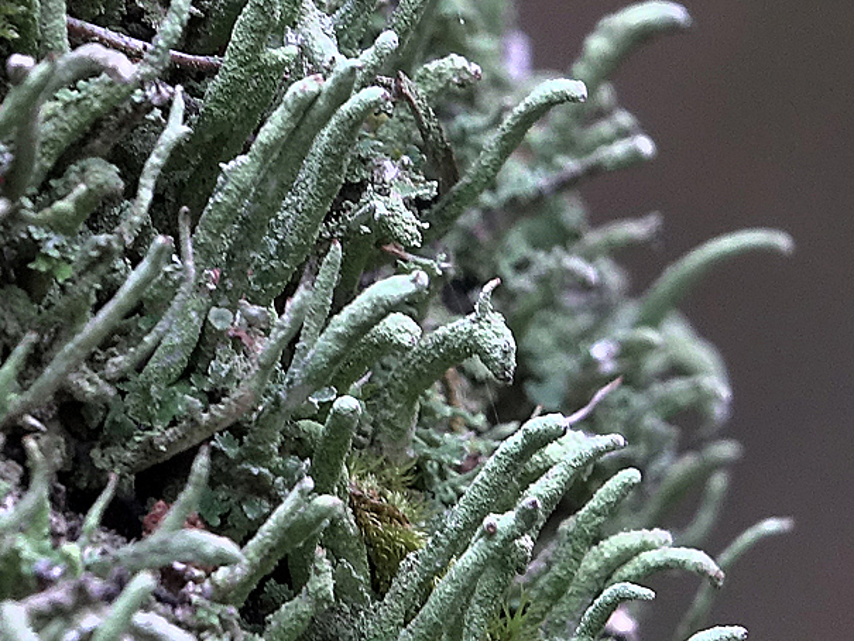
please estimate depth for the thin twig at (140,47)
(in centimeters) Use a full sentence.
The thin twig at (140,47) has a depth from the camera of 12.7 centimeters.

